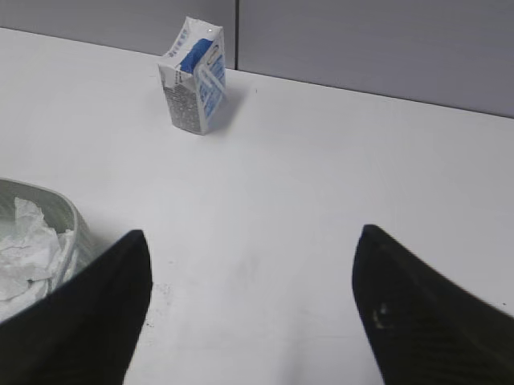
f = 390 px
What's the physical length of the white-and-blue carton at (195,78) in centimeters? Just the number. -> 11.5
